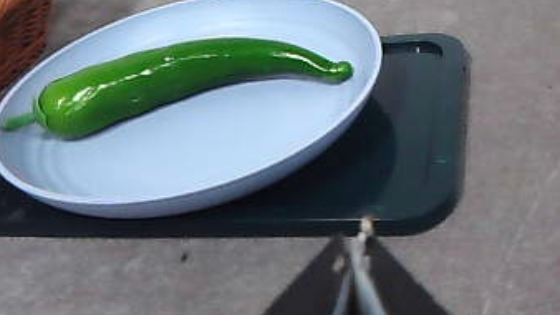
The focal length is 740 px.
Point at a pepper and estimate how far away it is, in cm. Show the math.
Pixel: (128, 87)
Edge pixels: (32, 110), (311, 51)
Span in pixels = √((311 - 32)² + (110 - 51)²) = 285 px
Real span ≈ 14.4 cm
Distance = focal length × real span / span in pixels = 740 × 14.4 / 285 = 37.4 cm
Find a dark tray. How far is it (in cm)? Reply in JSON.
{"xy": [393, 169], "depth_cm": 34.0}
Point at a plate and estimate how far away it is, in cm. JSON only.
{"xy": [204, 150], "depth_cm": 37.1}
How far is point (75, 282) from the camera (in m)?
0.31
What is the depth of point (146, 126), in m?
0.40
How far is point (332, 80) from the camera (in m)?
0.40
